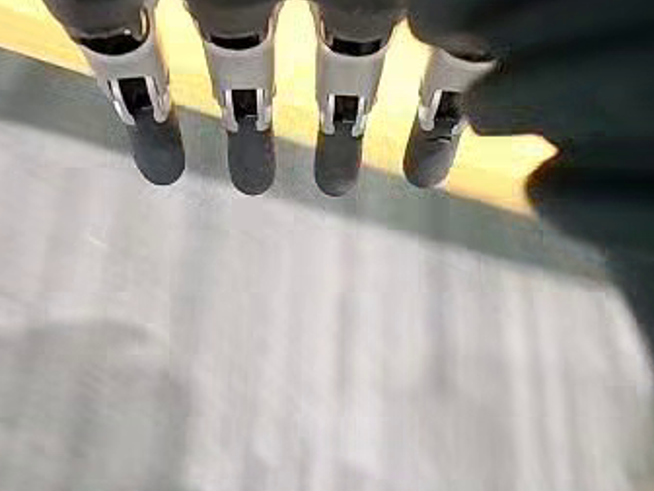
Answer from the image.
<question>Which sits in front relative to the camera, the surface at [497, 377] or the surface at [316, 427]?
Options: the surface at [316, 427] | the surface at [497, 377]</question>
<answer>the surface at [316, 427]</answer>
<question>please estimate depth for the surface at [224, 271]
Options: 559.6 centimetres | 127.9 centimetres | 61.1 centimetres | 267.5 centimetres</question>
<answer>61.1 centimetres</answer>
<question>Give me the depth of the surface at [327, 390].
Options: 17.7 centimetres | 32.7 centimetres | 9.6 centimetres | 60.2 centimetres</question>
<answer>60.2 centimetres</answer>
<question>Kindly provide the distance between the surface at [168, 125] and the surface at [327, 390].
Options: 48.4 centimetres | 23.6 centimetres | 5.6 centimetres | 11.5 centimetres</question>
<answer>48.4 centimetres</answer>
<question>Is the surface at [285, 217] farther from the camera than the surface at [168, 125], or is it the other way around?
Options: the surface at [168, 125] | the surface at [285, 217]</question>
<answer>the surface at [285, 217]</answer>
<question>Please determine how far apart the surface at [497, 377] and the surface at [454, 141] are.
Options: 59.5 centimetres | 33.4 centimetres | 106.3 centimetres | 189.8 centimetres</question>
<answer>59.5 centimetres</answer>
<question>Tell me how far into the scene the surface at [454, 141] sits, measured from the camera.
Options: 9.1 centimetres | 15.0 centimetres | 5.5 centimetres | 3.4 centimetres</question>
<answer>15.0 centimetres</answer>
